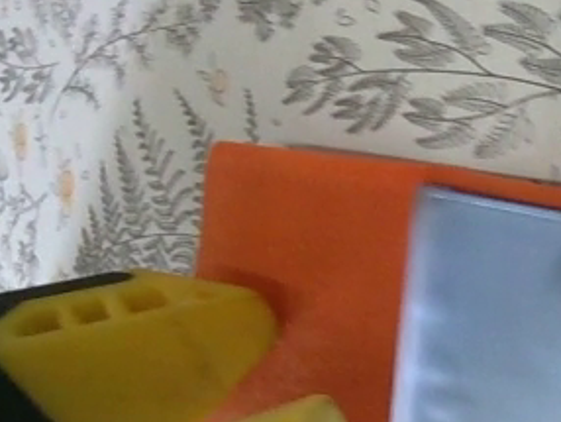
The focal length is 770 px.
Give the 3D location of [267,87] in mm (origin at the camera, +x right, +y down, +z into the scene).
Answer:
(-3, -36, 231)

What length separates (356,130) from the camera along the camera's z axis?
0.659ft

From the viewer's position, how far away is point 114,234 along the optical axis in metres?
0.316

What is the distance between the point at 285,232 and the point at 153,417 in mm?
56

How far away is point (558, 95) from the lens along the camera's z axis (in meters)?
0.150

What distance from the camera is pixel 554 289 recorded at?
142 millimetres

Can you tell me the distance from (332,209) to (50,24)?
222mm

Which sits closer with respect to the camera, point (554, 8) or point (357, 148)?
point (554, 8)

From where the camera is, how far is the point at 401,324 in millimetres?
175

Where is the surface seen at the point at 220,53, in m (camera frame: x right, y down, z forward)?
(-0.018, -0.050, 0.252)

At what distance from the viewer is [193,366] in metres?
0.192

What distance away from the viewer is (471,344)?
0.157 m

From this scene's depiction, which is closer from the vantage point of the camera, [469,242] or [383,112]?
[469,242]

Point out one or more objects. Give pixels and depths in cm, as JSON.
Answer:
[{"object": "sleeve", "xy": [536, 344], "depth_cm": 14.5}]

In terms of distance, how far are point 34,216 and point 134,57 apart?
0.119m

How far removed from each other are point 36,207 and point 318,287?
0.223m

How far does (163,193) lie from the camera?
28.3 cm

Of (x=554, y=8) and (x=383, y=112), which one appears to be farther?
(x=383, y=112)
